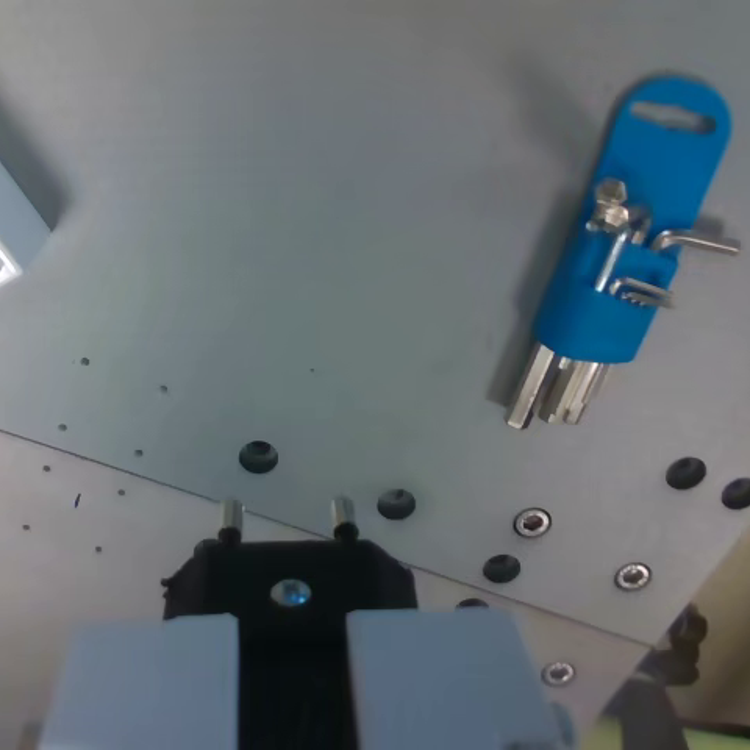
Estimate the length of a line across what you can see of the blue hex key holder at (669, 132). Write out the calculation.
Actual size ≈ 12.4 cm
Opposite edges: (594, 394), (712, 89)
Apparent size = sqrt((712 - 594)^2 + (394 - 89)^2) = 327 px
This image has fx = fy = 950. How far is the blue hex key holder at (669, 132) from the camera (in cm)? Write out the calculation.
Distance from the camera = focal length * actual size / apparent size = 950 * 12.4 / 327 = 36.0 cm
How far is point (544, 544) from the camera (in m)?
0.46
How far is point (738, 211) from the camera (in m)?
0.38
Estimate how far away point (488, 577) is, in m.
0.46
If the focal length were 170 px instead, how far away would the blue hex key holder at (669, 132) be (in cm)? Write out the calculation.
Distance from the camera = focal length * actual size / apparent size = 170 * 12.4 / 327 = 6.4 cm
